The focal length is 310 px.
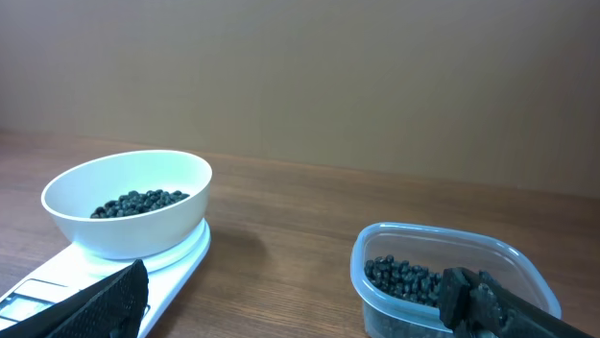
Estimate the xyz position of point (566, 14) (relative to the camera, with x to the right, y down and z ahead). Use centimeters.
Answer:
(39.5, -22.8, 45.6)

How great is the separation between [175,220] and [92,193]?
0.148 meters

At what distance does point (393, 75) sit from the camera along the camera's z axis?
54.4 cm

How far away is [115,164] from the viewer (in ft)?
1.303

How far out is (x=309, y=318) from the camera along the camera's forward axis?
1.016 ft

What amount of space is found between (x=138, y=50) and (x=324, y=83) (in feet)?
1.270

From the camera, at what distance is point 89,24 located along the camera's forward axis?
0.629m

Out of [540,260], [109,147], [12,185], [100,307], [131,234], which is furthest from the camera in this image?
[109,147]

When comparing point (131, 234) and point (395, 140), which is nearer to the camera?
point (131, 234)

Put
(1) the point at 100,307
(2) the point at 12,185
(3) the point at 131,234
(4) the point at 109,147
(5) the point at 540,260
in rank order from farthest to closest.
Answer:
(4) the point at 109,147, (2) the point at 12,185, (5) the point at 540,260, (3) the point at 131,234, (1) the point at 100,307

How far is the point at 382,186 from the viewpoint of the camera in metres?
0.566

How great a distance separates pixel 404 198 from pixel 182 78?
0.490 metres

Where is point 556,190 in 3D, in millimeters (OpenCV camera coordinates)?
(467, 39, 562)

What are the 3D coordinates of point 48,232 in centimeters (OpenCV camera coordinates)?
(-33.8, 8.6, 41.4)

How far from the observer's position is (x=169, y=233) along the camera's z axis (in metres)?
0.311

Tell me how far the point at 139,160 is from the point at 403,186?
434mm

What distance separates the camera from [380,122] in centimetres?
58.1

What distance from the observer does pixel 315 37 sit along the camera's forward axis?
1.795 feet

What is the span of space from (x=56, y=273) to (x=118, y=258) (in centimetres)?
7.9

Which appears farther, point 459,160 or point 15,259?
point 459,160

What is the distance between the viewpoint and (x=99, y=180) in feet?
1.256

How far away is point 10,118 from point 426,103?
986 millimetres

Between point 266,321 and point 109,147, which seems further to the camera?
point 109,147
